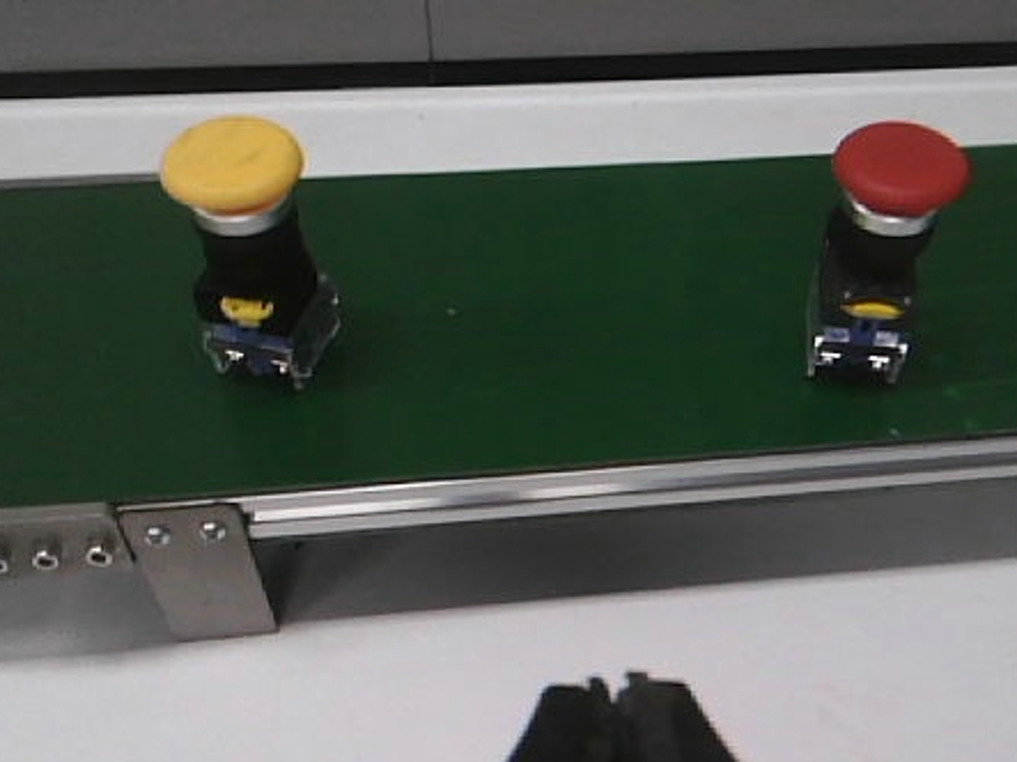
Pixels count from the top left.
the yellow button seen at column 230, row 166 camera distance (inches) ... 12.1
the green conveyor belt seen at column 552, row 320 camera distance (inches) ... 14.9
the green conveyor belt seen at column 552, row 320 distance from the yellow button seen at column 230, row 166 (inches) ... 4.5
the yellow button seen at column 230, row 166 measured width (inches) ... 1.5
